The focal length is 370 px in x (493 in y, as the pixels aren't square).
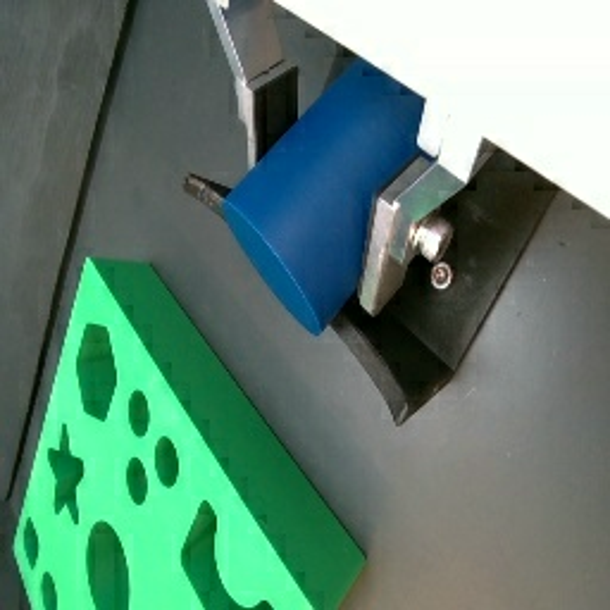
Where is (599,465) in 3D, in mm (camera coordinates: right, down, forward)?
(119, 47, 146)

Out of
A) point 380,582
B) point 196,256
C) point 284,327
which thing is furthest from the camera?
point 196,256

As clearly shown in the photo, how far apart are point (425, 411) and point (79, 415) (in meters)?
0.236

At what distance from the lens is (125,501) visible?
236 millimetres

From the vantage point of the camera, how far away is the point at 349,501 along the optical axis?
20.5 cm

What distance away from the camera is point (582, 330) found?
149 mm

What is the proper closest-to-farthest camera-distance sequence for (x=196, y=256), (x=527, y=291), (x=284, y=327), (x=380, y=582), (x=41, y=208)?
(x=527, y=291) → (x=380, y=582) → (x=284, y=327) → (x=196, y=256) → (x=41, y=208)

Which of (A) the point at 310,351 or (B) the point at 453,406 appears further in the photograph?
(A) the point at 310,351

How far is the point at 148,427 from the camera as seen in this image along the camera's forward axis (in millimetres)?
222

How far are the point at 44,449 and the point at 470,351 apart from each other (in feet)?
1.045

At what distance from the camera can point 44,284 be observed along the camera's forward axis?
1.218 feet

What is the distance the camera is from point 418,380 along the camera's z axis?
13.5 cm

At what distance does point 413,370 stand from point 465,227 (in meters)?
0.061

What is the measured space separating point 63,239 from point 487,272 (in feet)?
1.215

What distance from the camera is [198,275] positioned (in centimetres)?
27.0

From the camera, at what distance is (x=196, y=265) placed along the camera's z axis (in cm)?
27.1

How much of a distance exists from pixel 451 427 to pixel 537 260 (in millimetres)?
67

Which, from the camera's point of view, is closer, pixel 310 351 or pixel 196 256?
pixel 310 351

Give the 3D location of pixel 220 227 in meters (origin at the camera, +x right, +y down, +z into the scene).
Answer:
(-0.053, -0.042, 0.258)

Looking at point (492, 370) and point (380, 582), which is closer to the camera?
point (492, 370)

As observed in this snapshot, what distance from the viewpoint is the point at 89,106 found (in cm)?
32.5

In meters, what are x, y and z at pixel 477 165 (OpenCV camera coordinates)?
(0.048, -0.028, 0.099)

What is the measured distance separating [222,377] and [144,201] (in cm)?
13.9
